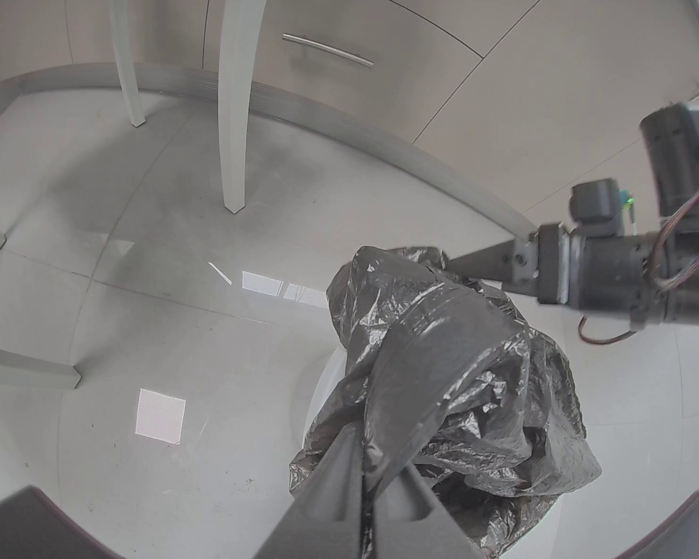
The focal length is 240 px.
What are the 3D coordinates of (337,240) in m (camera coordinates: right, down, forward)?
(-0.023, -0.074, 0.457)

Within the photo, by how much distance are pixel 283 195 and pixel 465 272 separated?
382 millimetres

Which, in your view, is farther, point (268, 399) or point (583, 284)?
point (268, 399)

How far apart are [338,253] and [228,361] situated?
258mm

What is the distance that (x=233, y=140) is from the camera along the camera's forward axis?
26.6cm

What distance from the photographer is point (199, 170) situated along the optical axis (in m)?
0.400

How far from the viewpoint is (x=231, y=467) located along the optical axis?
0.256 metres

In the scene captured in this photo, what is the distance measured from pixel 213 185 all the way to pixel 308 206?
0.588 ft

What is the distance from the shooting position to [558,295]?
114 millimetres

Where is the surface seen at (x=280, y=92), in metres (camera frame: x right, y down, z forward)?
(-0.140, -0.375, 0.417)

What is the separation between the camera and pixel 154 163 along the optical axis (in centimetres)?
36.9

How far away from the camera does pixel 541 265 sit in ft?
0.413

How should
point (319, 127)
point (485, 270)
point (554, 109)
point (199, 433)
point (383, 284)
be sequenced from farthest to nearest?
point (319, 127), point (554, 109), point (199, 433), point (485, 270), point (383, 284)

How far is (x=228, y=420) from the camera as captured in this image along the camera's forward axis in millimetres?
282

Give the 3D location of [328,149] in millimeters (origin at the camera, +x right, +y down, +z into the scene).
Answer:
(-51, -301, 534)

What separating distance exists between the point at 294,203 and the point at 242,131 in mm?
190

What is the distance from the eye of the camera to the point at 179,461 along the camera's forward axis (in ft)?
0.766

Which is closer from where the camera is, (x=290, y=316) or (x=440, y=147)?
(x=290, y=316)

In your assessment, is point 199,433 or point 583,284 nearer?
point 583,284

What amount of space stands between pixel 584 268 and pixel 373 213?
43.6 centimetres

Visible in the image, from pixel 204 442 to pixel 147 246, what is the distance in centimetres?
30.4

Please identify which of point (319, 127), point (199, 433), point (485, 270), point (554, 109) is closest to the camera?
point (485, 270)

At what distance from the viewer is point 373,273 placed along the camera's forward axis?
100 millimetres
